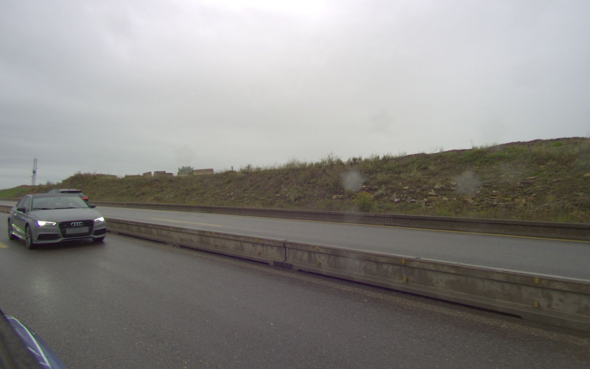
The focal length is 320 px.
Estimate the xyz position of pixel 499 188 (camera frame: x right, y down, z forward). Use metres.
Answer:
(11.05, 0.21, 17.51)

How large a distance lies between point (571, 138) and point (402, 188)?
1029 cm

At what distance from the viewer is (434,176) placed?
20.8 metres

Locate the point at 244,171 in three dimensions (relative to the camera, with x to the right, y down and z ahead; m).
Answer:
(-5.61, -1.43, 35.09)

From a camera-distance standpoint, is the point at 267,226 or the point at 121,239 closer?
the point at 121,239

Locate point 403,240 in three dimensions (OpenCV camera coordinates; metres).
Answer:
(3.08, 1.55, 9.14)

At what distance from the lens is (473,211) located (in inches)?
639

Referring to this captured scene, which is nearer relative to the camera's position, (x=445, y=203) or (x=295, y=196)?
(x=445, y=203)

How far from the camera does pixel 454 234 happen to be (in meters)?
10.3

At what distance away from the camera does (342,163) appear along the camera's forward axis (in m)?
27.6

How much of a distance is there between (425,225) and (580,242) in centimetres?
418

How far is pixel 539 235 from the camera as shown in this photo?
9531mm

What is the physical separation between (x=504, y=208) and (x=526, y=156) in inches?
266

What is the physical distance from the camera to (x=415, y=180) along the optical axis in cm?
2118

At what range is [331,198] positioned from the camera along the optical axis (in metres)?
23.5

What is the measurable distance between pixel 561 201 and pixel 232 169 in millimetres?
28885

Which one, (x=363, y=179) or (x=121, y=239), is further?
(x=363, y=179)

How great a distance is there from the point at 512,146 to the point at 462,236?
14.5m

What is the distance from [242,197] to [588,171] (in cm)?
2376

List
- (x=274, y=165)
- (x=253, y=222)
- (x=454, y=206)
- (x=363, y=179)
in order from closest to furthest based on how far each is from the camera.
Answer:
(x=253, y=222) → (x=454, y=206) → (x=363, y=179) → (x=274, y=165)

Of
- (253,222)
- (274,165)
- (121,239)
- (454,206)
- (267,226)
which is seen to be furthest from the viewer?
(274,165)

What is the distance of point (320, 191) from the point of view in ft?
82.0

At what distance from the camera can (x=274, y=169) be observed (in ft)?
108
